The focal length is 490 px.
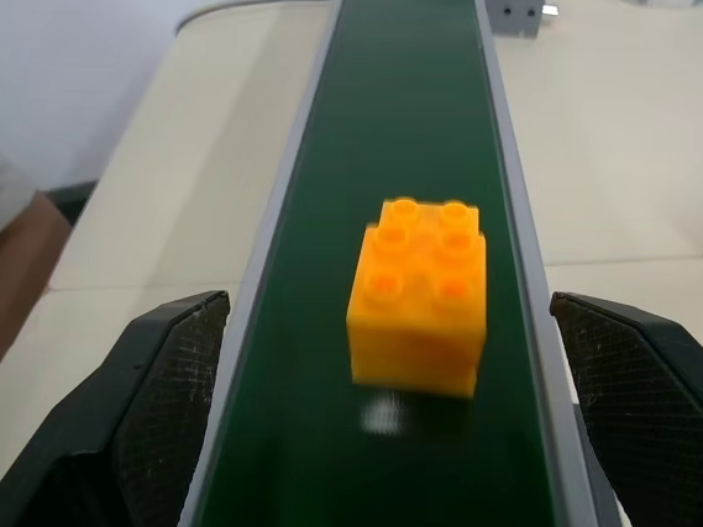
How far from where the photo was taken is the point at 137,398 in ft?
0.203

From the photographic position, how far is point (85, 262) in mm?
279

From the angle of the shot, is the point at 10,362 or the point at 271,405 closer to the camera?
the point at 271,405

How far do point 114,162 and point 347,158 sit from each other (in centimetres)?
22.1

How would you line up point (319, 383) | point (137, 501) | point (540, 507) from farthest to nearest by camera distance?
point (319, 383), point (540, 507), point (137, 501)

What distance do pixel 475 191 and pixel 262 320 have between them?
8.8 cm

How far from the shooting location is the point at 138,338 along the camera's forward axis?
0.072 metres

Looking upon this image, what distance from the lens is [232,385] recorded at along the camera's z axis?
0.424ft

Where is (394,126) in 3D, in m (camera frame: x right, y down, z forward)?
(0.018, -0.059, 0.209)

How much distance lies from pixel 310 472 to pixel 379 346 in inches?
1.28

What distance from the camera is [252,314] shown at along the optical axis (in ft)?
0.477

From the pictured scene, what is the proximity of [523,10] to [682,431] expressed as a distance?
1.321ft

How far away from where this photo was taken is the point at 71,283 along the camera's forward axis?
0.884ft

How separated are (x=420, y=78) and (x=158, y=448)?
0.702 ft

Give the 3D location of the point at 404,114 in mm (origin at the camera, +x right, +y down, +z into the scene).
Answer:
(23, -66, 215)

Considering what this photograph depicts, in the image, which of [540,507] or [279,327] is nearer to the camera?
[540,507]

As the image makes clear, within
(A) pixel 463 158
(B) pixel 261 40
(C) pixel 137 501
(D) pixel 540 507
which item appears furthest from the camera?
(B) pixel 261 40

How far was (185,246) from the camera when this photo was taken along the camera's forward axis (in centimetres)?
27.8

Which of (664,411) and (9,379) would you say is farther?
(9,379)

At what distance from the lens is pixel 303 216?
0.573ft

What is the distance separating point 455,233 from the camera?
117 millimetres

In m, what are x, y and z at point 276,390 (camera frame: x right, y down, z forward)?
(-0.020, 0.033, 0.127)
